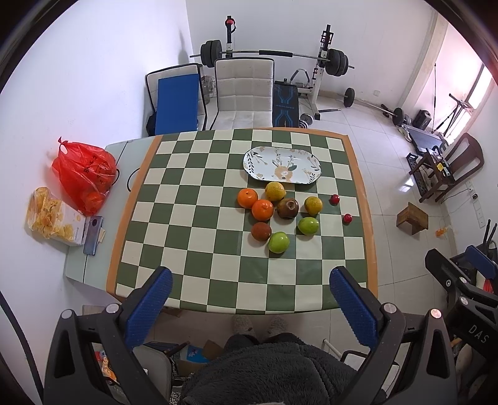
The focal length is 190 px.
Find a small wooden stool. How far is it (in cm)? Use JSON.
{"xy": [412, 218], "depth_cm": 115.4}
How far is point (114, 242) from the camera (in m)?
0.550
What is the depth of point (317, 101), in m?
2.085
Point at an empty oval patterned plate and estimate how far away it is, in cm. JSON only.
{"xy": [282, 167], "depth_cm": 66.6}
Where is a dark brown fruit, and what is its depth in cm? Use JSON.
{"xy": [287, 208], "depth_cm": 54.7}
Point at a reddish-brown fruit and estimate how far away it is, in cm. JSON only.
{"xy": [260, 231], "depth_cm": 52.6}
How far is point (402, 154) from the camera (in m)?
1.736
